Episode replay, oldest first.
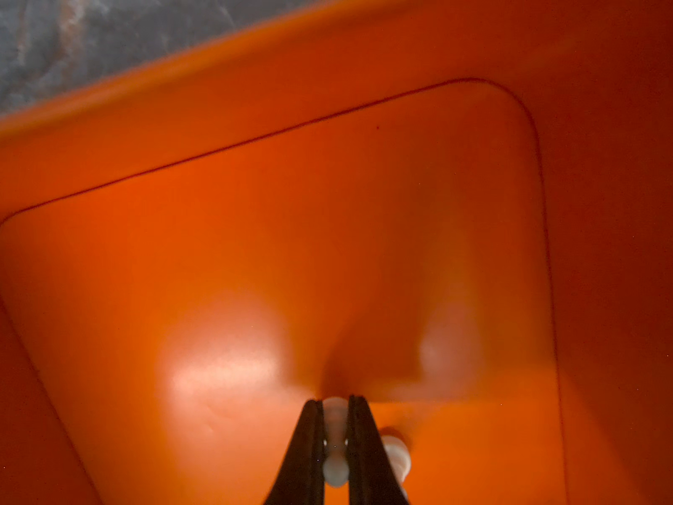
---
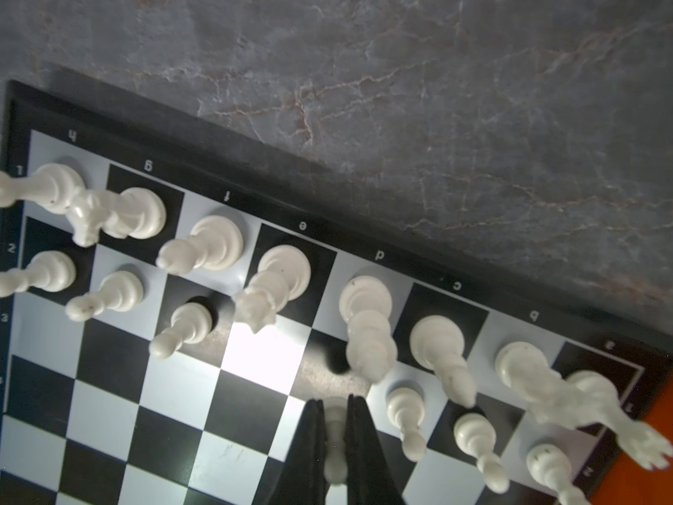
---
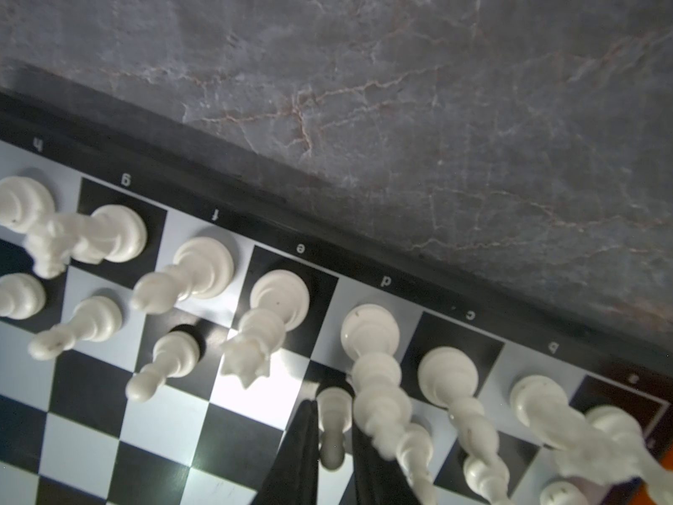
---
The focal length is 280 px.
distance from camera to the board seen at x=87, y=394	4.4 inches
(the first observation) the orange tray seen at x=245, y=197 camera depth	3.4 inches
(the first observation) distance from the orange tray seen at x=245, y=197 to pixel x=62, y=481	4.7 inches
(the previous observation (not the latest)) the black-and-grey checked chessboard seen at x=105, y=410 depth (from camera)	5.1 inches
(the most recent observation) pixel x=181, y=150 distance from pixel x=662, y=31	6.8 inches
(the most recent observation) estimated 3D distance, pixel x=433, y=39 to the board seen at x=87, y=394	7.2 inches
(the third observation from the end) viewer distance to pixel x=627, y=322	2.7 inches
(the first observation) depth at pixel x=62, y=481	4.0 inches
